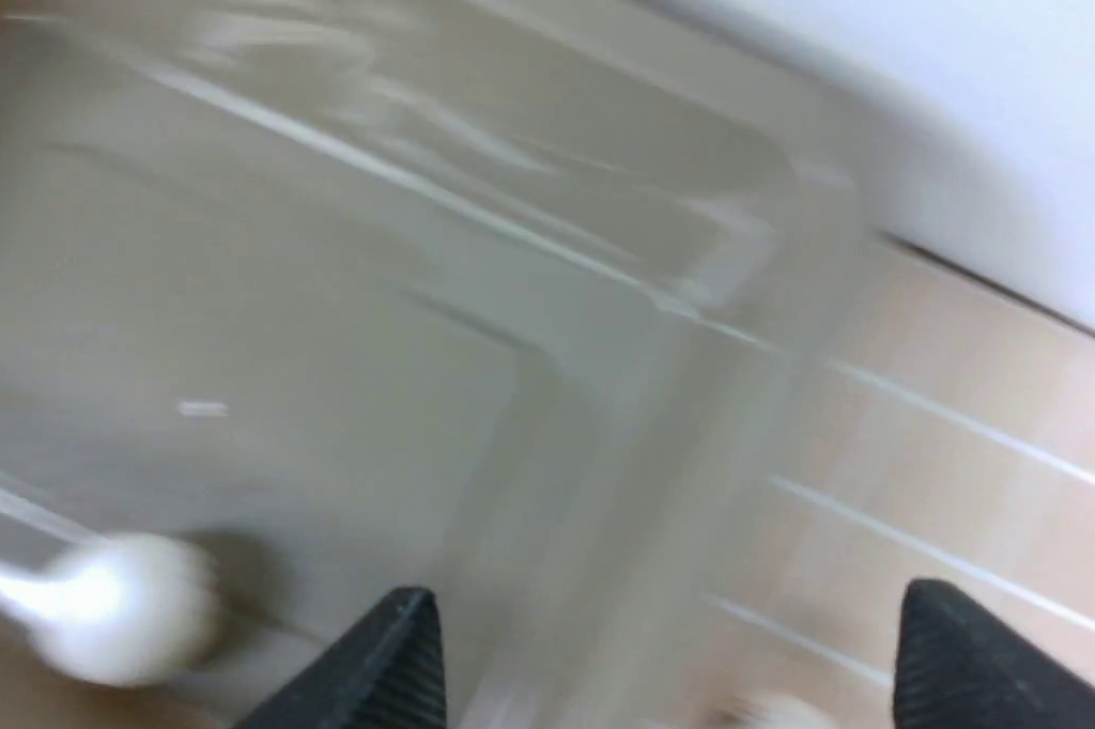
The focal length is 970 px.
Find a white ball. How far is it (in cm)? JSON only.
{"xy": [126, 626], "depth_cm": 25.0}
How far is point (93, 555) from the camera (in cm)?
26.0
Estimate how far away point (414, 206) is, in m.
0.285
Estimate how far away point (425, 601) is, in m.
0.110
